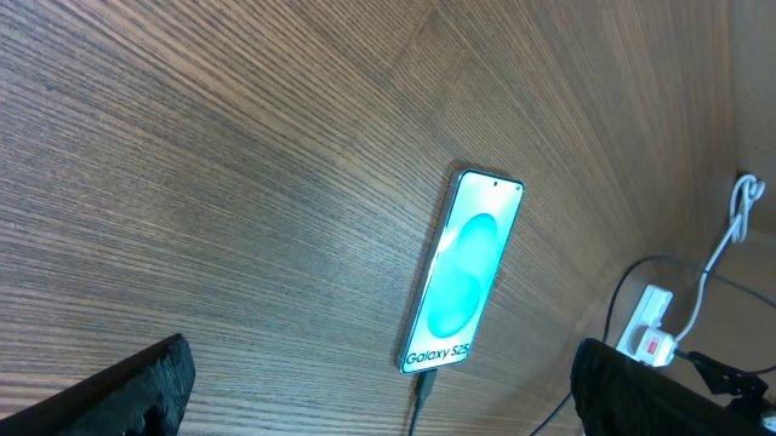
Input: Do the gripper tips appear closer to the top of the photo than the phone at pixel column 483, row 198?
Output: no
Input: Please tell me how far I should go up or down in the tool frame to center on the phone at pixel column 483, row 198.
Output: down: 0.028 m
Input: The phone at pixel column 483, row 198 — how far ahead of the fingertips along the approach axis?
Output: ~0.166 m
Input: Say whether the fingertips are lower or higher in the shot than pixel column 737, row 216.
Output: lower
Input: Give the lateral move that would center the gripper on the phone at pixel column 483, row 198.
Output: right: 0.062 m
